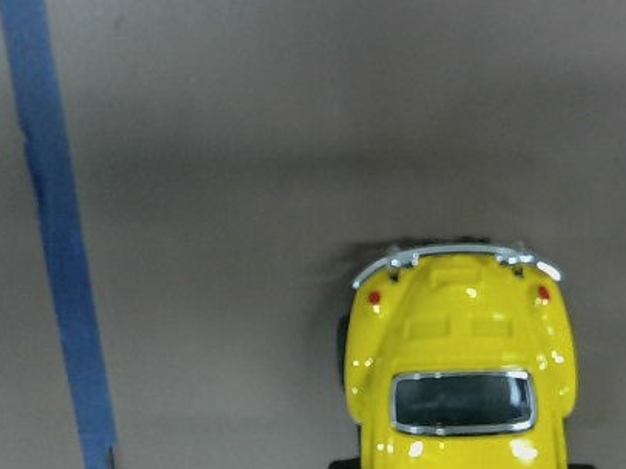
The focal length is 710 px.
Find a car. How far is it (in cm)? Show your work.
Location: (460, 354)
Opposite edges: (360, 429), (563, 429)
Apparent size = 563 - 360 = 203 px
Actual size ≈ 4.0 cm
Depth = focal length * actual size / apparent size = 710 * 4.0 / 203 = 14.0 cm
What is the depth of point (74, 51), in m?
0.150
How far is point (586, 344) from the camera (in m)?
0.159
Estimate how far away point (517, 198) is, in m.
0.149
